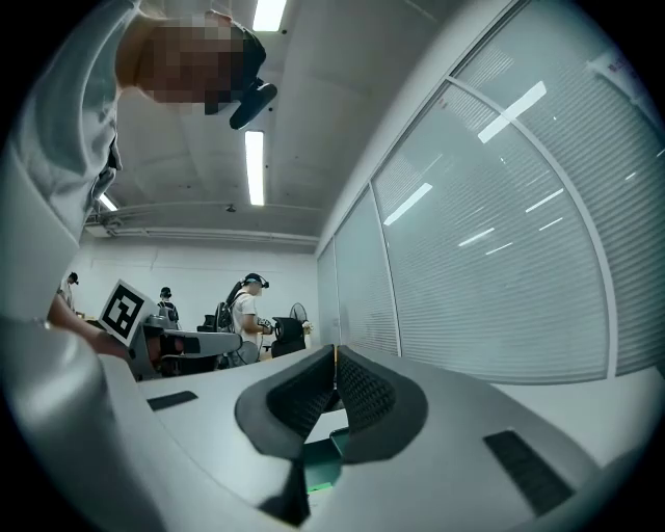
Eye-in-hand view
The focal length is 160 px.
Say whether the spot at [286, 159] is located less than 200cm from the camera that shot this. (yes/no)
No.
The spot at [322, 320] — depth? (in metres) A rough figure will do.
2.99
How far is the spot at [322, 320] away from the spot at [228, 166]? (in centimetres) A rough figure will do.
365
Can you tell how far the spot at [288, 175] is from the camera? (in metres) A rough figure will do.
2.84
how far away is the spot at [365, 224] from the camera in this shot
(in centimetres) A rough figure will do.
165
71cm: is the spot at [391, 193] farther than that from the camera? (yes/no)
Yes.
